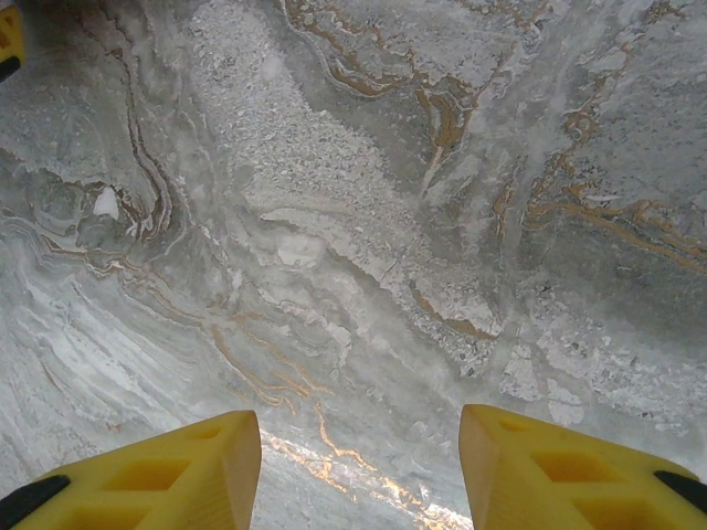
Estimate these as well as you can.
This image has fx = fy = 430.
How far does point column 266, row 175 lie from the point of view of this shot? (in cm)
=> 21.0cm
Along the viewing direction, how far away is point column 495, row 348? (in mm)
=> 165mm
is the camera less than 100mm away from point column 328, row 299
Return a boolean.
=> false
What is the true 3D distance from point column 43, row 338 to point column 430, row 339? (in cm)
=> 24.3cm
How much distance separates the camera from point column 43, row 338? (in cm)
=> 26.6cm
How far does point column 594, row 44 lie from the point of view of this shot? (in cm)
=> 15.8cm
